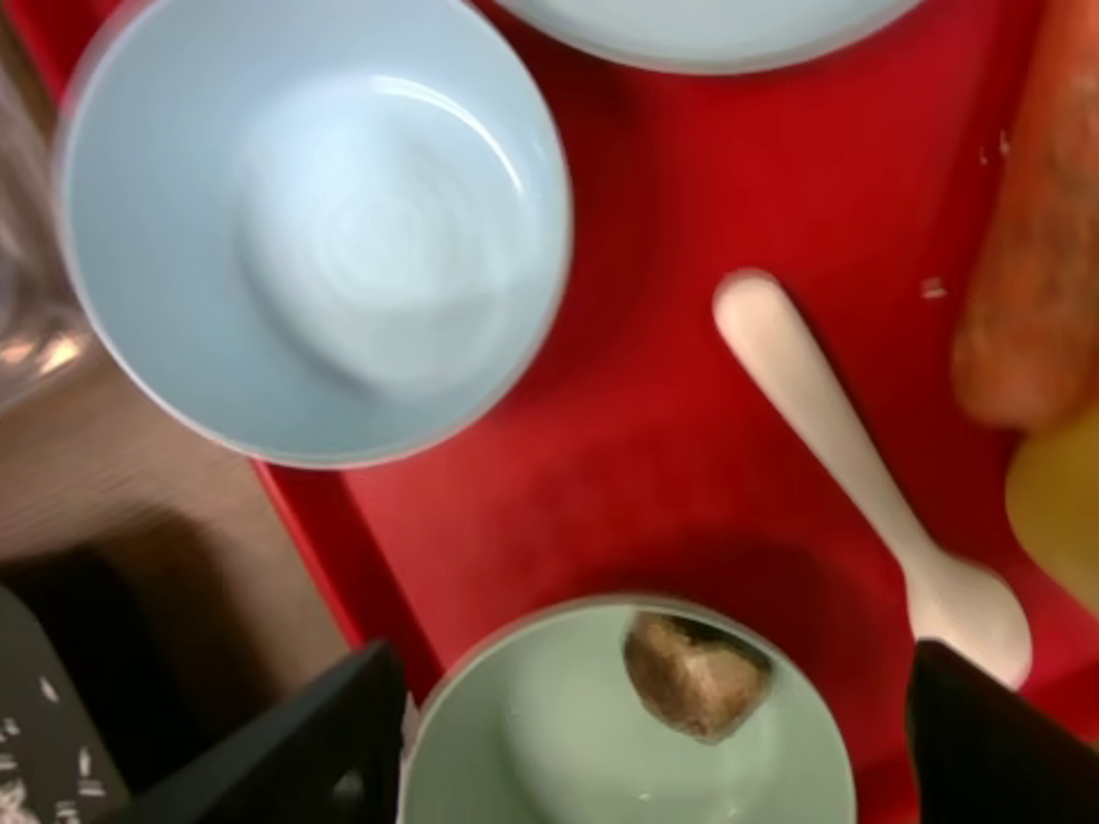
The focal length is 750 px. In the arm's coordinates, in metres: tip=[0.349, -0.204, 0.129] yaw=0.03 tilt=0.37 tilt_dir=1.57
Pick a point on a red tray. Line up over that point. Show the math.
Red tray: at (633, 481)
Going straight down, the gripper lands at: (653, 488)
Offset right in the image ≈ -0.006 m
Offset up in the image ≈ 0.002 m
Image right, in the arm's axes = (cos(yaw), sin(yaw)) = (cos(0.03), sin(0.03)) = (1.000, 0.030)
Image up, in the arm's axes = (-sin(yaw), cos(yaw)) = (-0.030, 1.000)
Move = offset right × image right + offset up × image up = -0.006 × (1.000, 0.030) + 0.002 × (-0.030, 1.000) = (-0.006, 0.002) m
Target = tip + move = (0.349, -0.204) + (-0.006, 0.002) = (0.343, -0.202) m
Distance to move = √((-0.006)² + 0.002²) = 0.006 m
Already lined up (within 0.02 m)? 0.006 < 0.02, so yes
